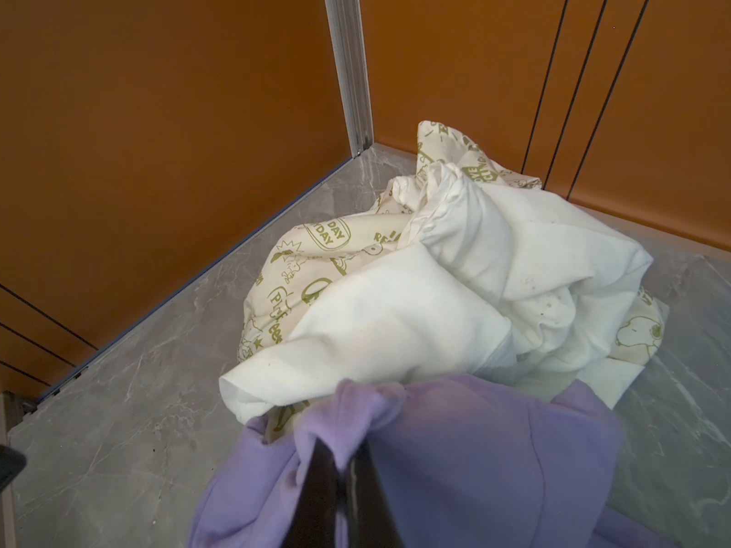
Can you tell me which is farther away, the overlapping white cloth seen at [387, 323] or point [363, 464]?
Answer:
The overlapping white cloth seen at [387, 323] is farther.
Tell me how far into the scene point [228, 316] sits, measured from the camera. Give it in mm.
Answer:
About 420 mm.
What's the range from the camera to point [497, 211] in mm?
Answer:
Roughly 212 mm from the viewpoint.
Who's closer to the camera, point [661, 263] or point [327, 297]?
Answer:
Point [327, 297] is nearer the lens.
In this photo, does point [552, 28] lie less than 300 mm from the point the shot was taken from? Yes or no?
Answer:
no
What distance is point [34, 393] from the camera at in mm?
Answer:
423 mm, roughly.
